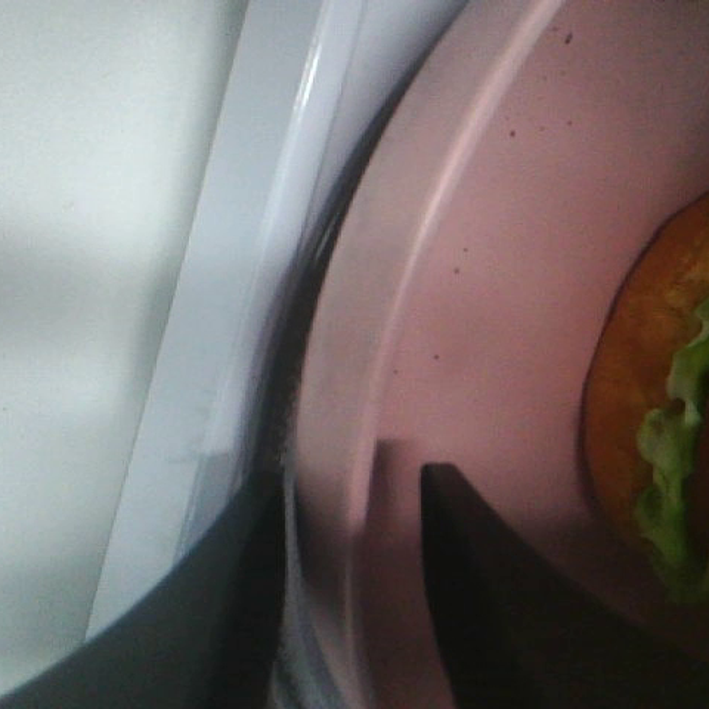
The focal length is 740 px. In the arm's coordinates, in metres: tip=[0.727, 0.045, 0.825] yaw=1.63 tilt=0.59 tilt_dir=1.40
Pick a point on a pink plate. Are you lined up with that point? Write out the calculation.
Pink plate: pixel (557, 126)
Spot straight below the gripper: (279, 446)
Error right in the image ≈ 0.073 m
Error up in the image ≈ 0.049 m
Image right, in the arm's axes = (cos(yaw), sin(yaw)) = (cos(1.63), sin(1.63)) = (-0.059, 0.998)
Image up, in the arm's axes = (-sin(yaw), cos(yaw)) = (-0.998, -0.059)
Move = error right × image right + error up × image up = 0.073 × (-0.059, 0.998) + 0.049 × (-0.998, -0.059) = (-0.053, 0.070) m
Goal = tip + move = (0.727, 0.045) + (-0.053, 0.070) = (0.674, 0.115) m
Length of the move = √((-0.053)² + 0.070²) = 0.088 m
Lined up (within 0.02 m)? 0.088 ≥ 0.02, so no
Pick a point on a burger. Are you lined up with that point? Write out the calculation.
Burger: pixel (702, 398)
Spot straight below the gripper: (279, 446)
Error right in the image ≈ 0.092 m
Error up in the image ≈ -0.006 m (measured parallel to the ground, though from here the point appears above the landing spot)
Image right, in the arm's axes = (cos(yaw), sin(yaw)) = (cos(1.63), sin(1.63)) = (-0.059, 0.998)
Image up, in the arm's axes = (-sin(yaw), cos(yaw)) = (-0.998, -0.059)
Move = error right × image right + error up × image up = 0.092 × (-0.059, 0.998) + (-0.006) × (-0.998, -0.059) = (0.001, 0.092) m
Goal = tip + move = (0.727, 0.045) + (0.001, 0.092) = (0.728, 0.137) m
Length of the move = √(0.001² + 0.092²) = 0.092 m
Lined up (within 0.02 m)? 0.092 ≥ 0.02, so no
